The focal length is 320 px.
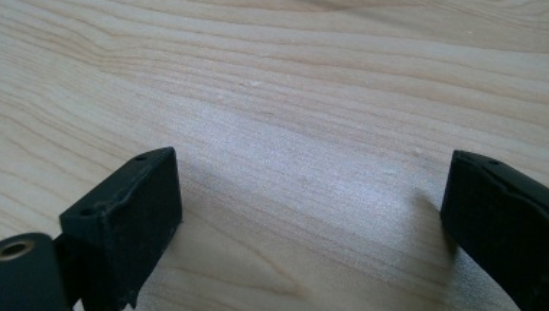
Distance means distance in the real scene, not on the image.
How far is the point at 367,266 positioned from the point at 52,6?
0.17 m

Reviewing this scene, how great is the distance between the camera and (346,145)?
0.11 m

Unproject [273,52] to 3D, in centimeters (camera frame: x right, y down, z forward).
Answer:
(0.0, -4.3, 13.0)

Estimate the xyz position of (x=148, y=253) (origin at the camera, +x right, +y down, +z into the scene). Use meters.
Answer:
(-0.029, 0.022, 0.072)

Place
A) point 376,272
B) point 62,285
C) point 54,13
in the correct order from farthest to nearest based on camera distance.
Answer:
1. point 54,13
2. point 376,272
3. point 62,285

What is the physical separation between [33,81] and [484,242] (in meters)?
0.16

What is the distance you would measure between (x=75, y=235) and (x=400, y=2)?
6.03 inches

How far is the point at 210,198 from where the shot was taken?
0.10 meters

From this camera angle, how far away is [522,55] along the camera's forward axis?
127mm

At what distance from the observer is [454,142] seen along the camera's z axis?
110 mm

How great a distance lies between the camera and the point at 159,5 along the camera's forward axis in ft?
0.48

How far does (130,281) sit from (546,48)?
17.4 cm

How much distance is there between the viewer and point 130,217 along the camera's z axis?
6.4cm

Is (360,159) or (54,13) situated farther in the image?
(54,13)

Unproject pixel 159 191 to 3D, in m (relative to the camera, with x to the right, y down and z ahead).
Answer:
(-0.027, 0.009, 0.076)

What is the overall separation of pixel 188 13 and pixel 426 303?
14.5 cm

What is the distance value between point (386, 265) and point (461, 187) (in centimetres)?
3.2

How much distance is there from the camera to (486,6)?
140mm

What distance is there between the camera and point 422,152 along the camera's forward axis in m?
0.11

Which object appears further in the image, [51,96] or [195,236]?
[51,96]

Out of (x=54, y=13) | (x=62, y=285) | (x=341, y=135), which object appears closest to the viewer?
(x=62, y=285)

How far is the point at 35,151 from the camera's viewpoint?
113 millimetres

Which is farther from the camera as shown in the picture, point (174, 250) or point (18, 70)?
point (18, 70)
